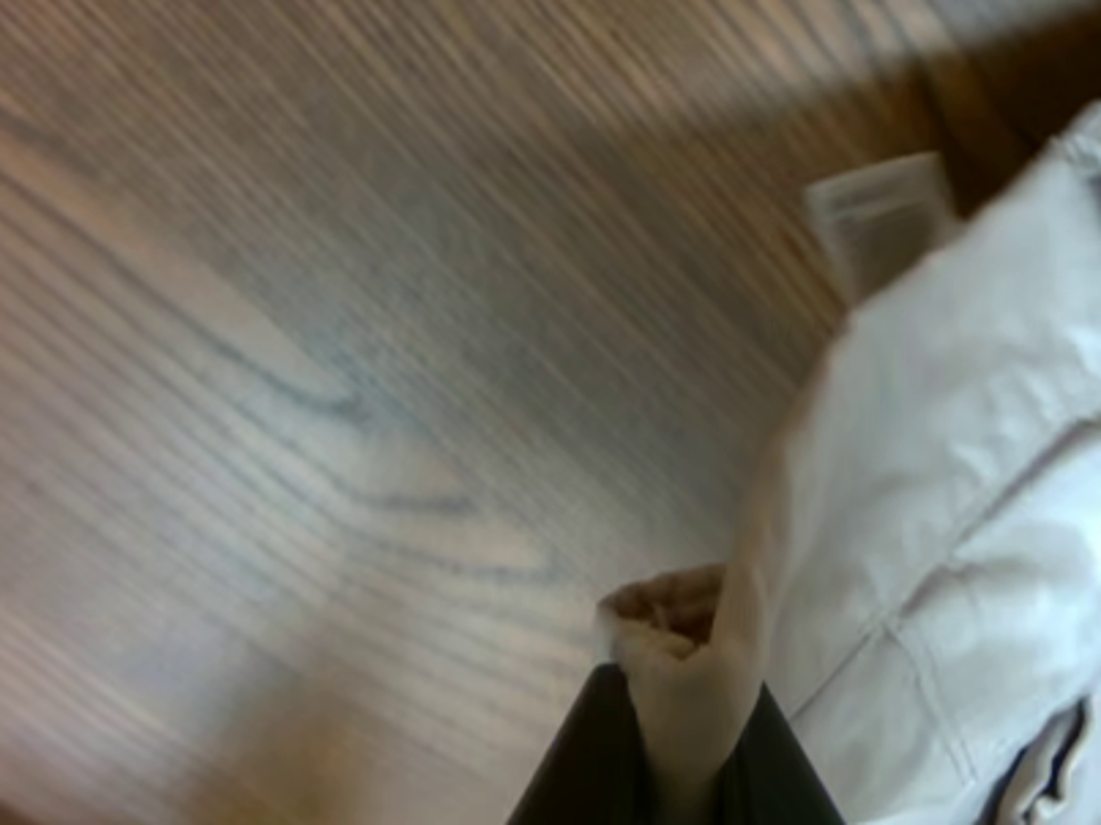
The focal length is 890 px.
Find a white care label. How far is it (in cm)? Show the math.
Pixel: (881, 206)
Opposite edges: (824, 246), (951, 204)
Apparent size = √((951 - 824)² + (246 - 204)²) = 134 px
Real size ≈ 3.1 cm
Distance from the camera = focal length × real size / apparent size = 890 × 3.1 / 134 = 20.6 cm
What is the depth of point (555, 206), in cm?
20.8
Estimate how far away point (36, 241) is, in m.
0.209
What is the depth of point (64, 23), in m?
0.192
